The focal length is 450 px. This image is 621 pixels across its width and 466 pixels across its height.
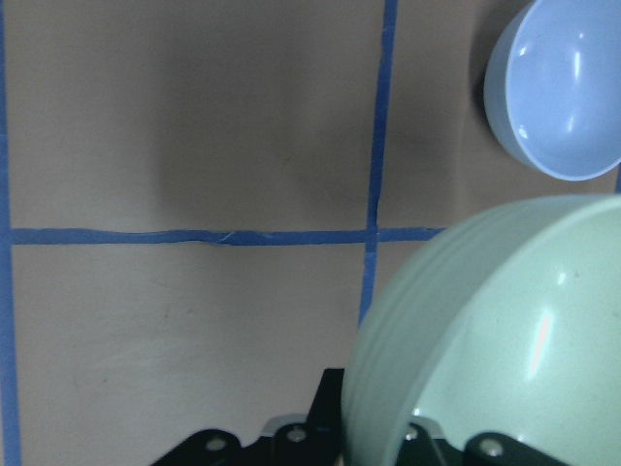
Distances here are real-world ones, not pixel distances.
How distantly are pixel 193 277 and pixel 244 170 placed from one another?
0.081 m

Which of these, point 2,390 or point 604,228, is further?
point 2,390

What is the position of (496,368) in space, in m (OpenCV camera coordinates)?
(0.066, 0.048, 0.161)

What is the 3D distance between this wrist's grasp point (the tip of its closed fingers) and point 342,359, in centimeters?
20.2

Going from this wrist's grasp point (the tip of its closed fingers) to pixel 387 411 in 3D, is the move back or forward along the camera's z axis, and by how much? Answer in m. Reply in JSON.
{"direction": "back", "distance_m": 0.055}

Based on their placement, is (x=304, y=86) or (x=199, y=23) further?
(x=304, y=86)

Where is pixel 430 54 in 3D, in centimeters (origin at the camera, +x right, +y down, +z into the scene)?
(8.6, -13.2, 33.0)

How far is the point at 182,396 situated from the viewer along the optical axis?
0.324 metres

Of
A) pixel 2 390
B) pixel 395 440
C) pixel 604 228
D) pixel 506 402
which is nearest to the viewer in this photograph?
pixel 395 440

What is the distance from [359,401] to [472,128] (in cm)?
29.1

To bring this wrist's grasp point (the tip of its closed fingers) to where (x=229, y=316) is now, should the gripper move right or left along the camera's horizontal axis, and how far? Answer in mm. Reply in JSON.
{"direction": "left", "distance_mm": 72}

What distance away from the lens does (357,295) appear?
13.81 inches

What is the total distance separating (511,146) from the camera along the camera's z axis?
0.309 m

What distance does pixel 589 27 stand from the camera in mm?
334

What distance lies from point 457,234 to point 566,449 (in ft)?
0.349

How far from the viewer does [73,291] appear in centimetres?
28.8

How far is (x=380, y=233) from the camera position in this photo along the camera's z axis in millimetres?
347

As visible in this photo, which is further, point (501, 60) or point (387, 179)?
point (387, 179)

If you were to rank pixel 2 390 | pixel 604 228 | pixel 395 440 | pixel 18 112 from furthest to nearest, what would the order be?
pixel 2 390
pixel 18 112
pixel 604 228
pixel 395 440

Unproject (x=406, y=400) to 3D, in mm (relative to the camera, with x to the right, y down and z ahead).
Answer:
(21, 37, 101)

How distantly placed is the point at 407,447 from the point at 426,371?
24 millimetres

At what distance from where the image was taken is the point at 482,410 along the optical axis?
16.4 centimetres

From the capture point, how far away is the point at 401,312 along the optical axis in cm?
11.3

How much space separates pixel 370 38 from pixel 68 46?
0.192m

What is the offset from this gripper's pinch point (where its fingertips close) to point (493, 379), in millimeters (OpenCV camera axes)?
(53, -5, 2)

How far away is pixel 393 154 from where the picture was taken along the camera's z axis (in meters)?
0.337
